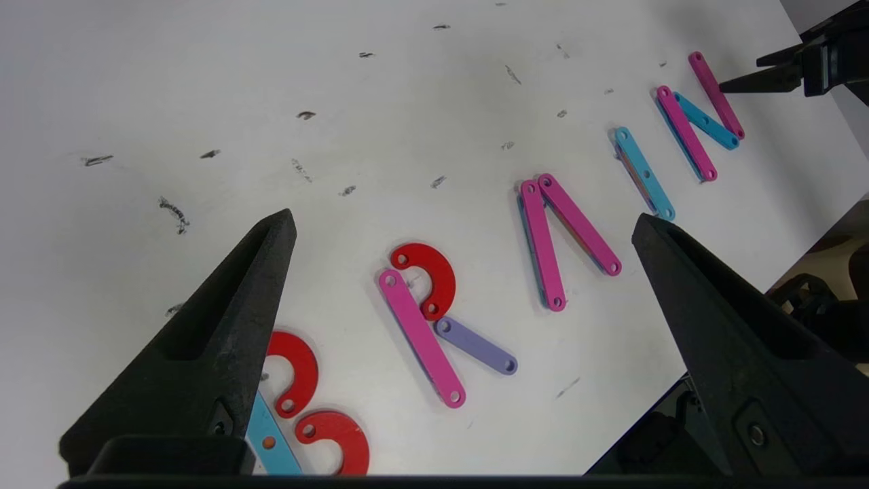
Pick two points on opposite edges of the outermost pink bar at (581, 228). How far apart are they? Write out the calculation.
Real size ≈ 13.0 cm
Endpoints: (540, 176), (618, 274)
Size in the image = √((618 − 540)² + (274 − 176)²) = 125 px
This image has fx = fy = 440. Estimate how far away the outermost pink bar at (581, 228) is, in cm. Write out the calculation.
Depth = focal length × real size ÷ size in the image = 440 × 13.0 ÷ 125 = 45.8 cm
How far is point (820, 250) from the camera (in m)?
1.155
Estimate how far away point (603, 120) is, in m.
0.496
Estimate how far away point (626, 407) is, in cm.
43.9
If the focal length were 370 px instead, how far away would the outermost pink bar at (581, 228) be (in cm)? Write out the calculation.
Depth = focal length × real size ÷ size in the image = 370 × 13.0 ÷ 125 = 38.5 cm
